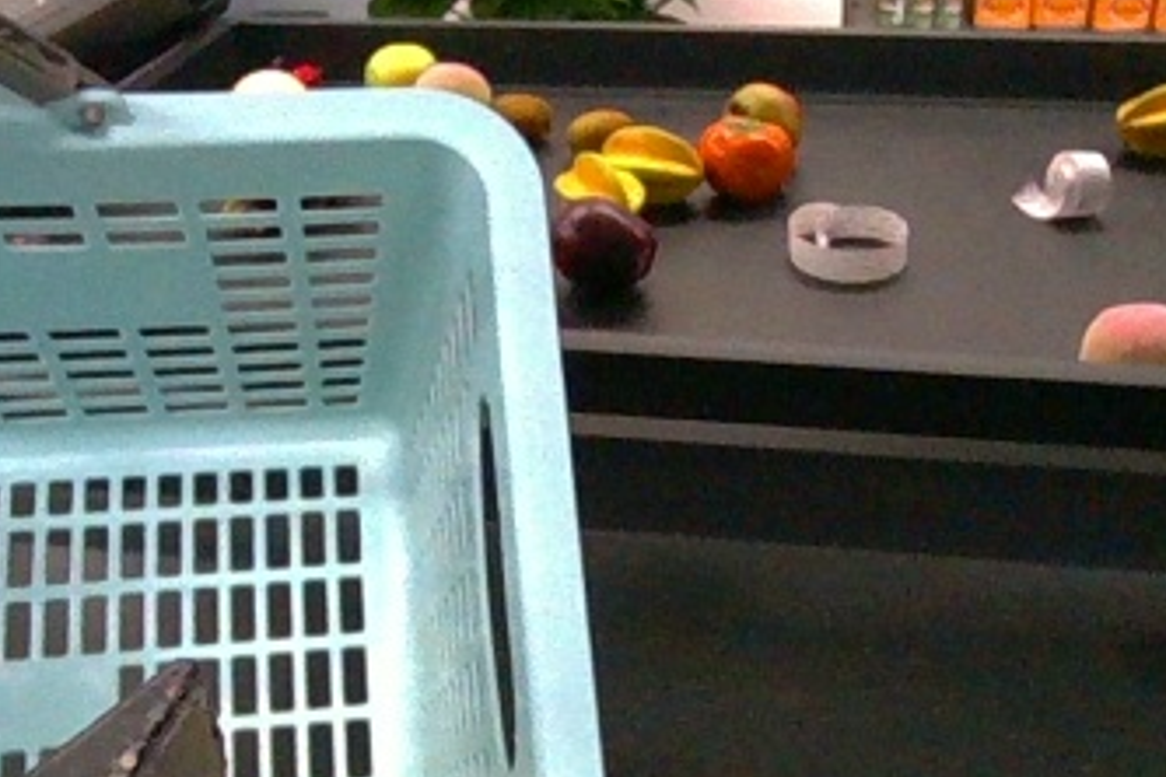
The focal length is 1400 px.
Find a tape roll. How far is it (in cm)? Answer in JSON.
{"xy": [838, 243], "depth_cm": 116.3}
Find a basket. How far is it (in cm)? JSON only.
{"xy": [201, 372], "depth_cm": 51.4}
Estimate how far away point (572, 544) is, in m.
0.374
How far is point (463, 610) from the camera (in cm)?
46.2
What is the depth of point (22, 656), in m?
0.520
